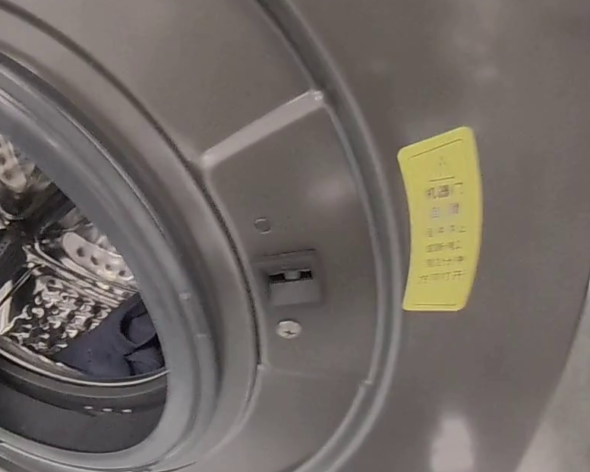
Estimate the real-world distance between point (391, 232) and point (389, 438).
They're about 95 mm apart.
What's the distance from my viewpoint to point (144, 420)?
It's about 253 mm away.
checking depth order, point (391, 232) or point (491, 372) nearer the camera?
The nearer one is point (391, 232).
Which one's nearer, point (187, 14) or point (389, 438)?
Point (187, 14) is closer to the camera.
